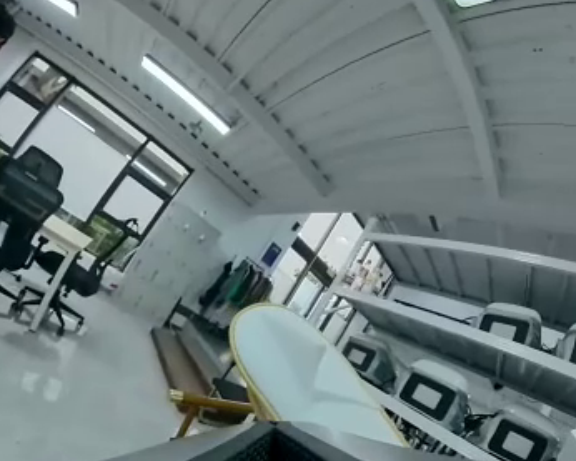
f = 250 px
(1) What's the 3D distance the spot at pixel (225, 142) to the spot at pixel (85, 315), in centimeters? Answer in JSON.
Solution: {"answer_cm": 297.0}
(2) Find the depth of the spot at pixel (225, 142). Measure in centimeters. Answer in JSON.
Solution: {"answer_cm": 375.2}
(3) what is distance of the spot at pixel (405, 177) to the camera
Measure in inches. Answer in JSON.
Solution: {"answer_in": 98.1}
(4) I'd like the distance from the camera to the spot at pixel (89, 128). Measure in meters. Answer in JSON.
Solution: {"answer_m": 3.276}
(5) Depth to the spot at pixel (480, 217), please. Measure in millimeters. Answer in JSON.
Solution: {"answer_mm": 1801}
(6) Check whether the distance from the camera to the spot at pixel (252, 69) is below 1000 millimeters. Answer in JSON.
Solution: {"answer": false}
